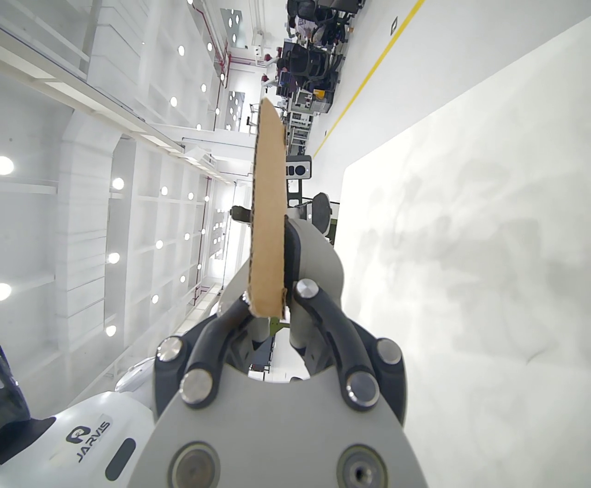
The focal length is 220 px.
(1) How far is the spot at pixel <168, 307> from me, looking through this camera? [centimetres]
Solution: 650.8
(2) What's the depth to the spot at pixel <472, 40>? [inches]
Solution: 43.5
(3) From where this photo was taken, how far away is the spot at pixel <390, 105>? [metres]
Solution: 2.023
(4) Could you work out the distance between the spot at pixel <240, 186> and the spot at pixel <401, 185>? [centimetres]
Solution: 756.4
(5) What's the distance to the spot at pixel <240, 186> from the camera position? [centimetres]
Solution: 760.0
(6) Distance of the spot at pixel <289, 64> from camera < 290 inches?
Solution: yep
